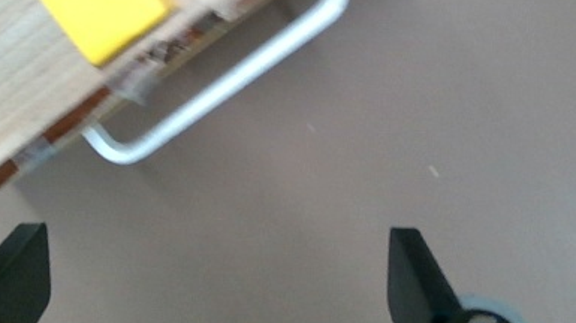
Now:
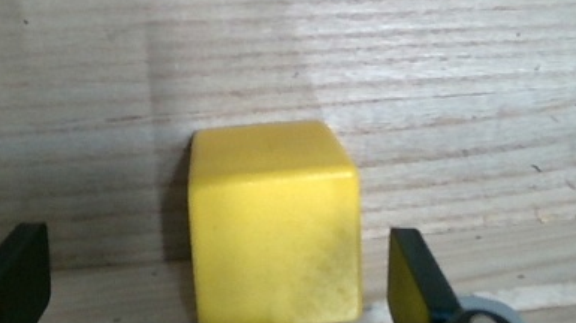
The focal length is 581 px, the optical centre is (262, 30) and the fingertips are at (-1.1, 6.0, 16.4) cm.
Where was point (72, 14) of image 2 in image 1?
out of view
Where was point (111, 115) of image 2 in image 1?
[21, 8]
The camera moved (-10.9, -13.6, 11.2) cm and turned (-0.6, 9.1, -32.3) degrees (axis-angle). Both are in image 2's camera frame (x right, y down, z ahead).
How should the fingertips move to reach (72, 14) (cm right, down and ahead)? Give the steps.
Same point in image 1: out of view, so can't triangulate
Depth ≈ 19.9 cm
Right of the camera = (x - centre x) · depth / focal length = (72 - 262) · 19.9 / 581 = -6.5 cm
Down from the camera = (y - centre y) · depth / focal length = (14 - 30) · 19.9 / 581 = -0.5 cm
From the fingertips = (right, down, depth) - fingertips = (-6.5, -0.5, 19.9) - (-1.1, 6.0, 16.4) = (-5.4, -6.5, 3.5) cm
Between the fingers? no
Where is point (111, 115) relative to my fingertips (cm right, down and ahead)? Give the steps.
Same point in image 1: (21, 8)
Lens distortion: small
With the camera's turn undone = (21, 8) rotated by (0.6, -9.1, 32.3) degrees = (-35, -162)
Parallax in y = -162 - 115 = -277 px
Pixels from centre = -162 - 30 = -192 px
Depth = (focal length · move down - pixels from centre · move ahead) / parallax = (581 · (-13.6) - (-192) · 11.2) / (-277) = (-7901.6 - (-2150.4)) / (-277) = -5751.2 / (-277) = 20.8 cm
Right of the camera = (x - centre x) · depth / focal length = (111 - 262) · 20.8 / 581 = -5.4 cm
Down from the camera = (y - centre y) · depth / focal length = (115 - 30) · 20.8 / 581 = 3.0 cm
From the fingertips = (right, down, depth) - fingertips = (-5.4, 3.0, 20.8) - (-1.1, 6.0, 16.4) = (-4.3, -3.0, 4.4) cm
Between the fingers? no
